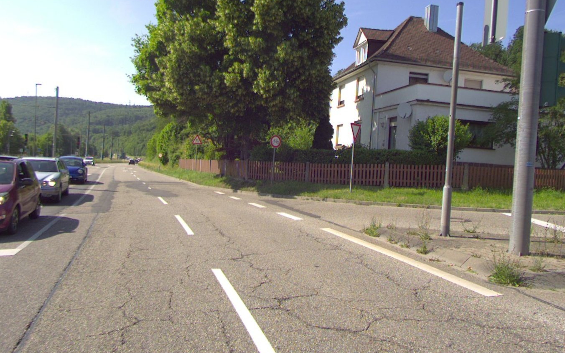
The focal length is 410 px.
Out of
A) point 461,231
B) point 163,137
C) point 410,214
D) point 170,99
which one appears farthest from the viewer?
point 163,137

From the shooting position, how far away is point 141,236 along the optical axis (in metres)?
8.04

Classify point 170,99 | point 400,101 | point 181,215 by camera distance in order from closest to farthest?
point 181,215 → point 170,99 → point 400,101

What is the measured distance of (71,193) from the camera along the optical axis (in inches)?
664

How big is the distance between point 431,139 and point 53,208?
48.1ft

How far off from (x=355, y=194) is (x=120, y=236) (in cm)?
1036

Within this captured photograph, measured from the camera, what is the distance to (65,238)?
7.59 metres

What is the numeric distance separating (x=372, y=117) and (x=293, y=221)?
58.9 feet

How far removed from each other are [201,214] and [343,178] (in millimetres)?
8887

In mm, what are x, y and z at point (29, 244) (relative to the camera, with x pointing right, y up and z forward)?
(-4366, -1124, 7025)

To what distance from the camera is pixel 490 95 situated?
74.9 feet

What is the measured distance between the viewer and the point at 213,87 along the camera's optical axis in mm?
18373

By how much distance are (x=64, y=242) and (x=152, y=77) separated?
51.9 feet

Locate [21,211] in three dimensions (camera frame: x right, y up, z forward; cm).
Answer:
(-537, -68, 838)

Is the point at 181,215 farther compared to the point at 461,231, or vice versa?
the point at 181,215

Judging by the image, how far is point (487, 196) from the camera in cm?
1619

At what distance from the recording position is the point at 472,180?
2069cm

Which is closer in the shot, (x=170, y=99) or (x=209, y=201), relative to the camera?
(x=209, y=201)

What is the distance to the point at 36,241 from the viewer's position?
7.36m

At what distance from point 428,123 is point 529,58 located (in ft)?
40.4

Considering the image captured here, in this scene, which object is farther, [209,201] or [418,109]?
[418,109]

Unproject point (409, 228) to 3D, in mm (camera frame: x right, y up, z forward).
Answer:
(2645, -1041, 8763)

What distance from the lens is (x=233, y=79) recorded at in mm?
18504
